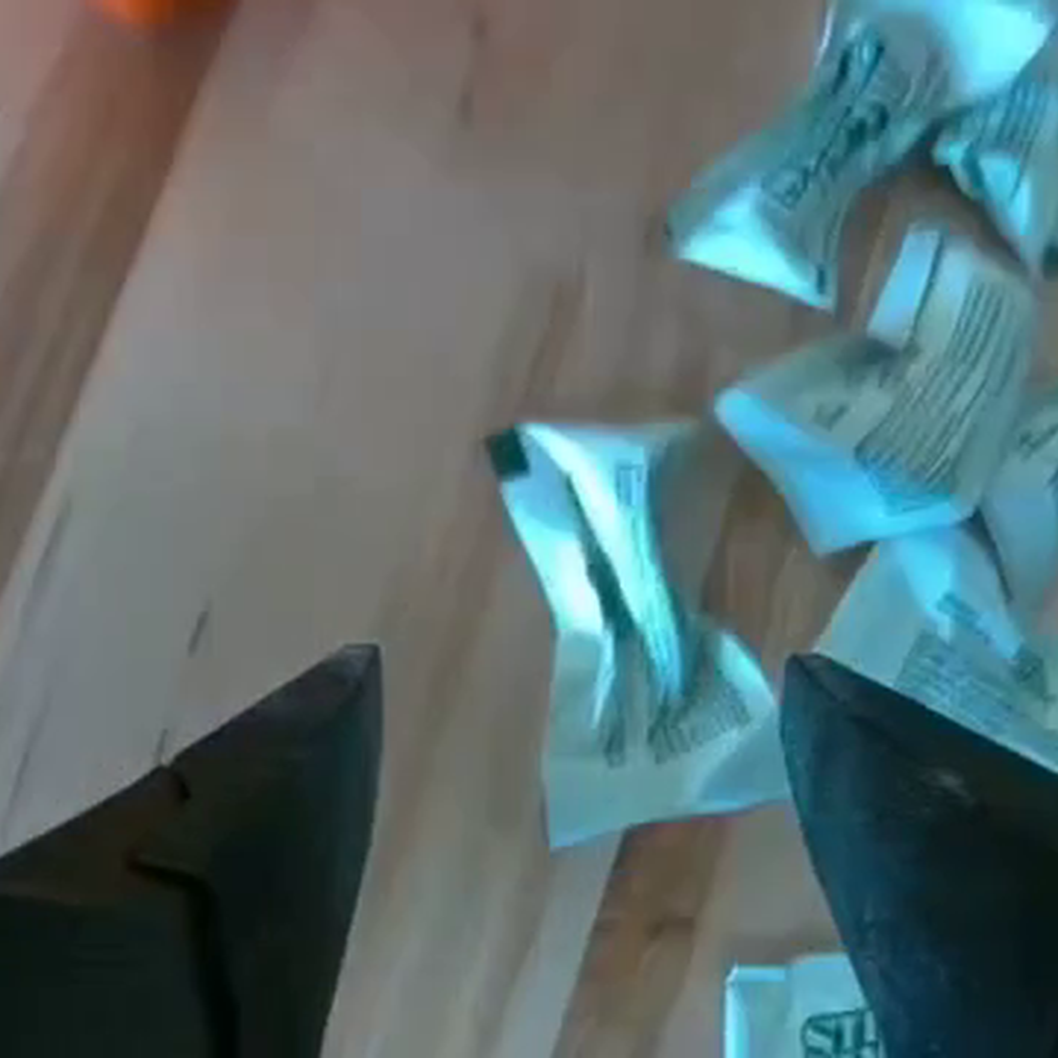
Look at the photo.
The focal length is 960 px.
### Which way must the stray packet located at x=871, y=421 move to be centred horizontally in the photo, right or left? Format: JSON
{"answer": "left"}

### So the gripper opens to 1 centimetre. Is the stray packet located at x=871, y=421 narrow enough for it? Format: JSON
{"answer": false}

